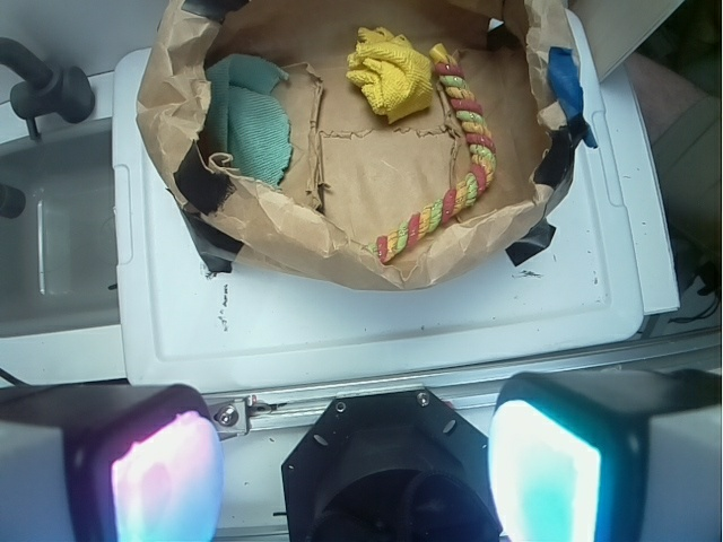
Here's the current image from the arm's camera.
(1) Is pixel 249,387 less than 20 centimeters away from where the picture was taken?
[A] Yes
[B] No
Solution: [B]
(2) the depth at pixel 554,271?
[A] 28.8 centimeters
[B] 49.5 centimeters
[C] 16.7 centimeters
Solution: [A]
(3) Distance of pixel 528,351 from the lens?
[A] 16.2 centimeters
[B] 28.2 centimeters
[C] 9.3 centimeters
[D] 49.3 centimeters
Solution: [B]
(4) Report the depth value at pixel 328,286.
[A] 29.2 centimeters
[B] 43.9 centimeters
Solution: [A]
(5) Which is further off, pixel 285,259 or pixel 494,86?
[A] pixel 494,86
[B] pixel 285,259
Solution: [A]
